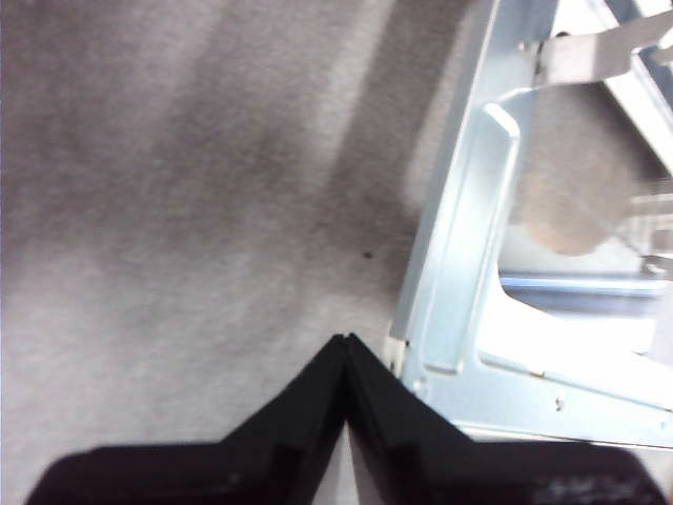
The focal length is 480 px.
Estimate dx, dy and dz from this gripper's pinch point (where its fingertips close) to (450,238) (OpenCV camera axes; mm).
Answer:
(27, -34, 3)

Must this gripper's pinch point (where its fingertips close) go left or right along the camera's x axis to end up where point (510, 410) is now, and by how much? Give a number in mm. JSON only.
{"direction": "right", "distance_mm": 51}

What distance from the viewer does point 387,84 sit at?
174 mm

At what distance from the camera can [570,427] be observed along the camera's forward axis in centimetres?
17.4

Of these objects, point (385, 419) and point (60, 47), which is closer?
point (385, 419)

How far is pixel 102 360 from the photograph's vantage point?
0.423 ft

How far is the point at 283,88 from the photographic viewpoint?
14.8 cm

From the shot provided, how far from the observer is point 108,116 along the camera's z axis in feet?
0.39

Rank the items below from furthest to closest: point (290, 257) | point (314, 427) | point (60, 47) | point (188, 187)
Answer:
point (290, 257)
point (188, 187)
point (60, 47)
point (314, 427)

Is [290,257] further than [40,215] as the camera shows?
Yes

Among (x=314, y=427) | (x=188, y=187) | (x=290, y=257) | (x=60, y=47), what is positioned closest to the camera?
(x=314, y=427)

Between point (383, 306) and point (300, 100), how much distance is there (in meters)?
0.09

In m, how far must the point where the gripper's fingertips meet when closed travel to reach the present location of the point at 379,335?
0.07

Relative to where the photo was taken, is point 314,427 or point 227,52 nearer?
point 314,427

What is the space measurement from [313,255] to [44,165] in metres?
0.08

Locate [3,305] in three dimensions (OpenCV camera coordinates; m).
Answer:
(-0.080, 0.012, 0.113)

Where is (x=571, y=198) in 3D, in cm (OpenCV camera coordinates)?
(12.7, -3.1, 26.8)

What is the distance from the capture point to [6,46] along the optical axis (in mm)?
105

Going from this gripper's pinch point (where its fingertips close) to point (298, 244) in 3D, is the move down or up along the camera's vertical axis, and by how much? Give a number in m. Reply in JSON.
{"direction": "up", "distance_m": 0.033}

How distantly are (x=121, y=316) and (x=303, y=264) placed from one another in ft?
0.19

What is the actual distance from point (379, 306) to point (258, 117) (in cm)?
8.7

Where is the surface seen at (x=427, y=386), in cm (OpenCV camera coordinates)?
(2.1, 3.4, 12.4)

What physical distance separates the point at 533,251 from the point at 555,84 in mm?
112

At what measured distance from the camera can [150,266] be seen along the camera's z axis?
0.13 meters

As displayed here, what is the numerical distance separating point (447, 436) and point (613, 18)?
185mm

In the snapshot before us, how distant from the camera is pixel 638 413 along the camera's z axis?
0.709 ft

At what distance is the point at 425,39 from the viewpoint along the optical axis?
181mm
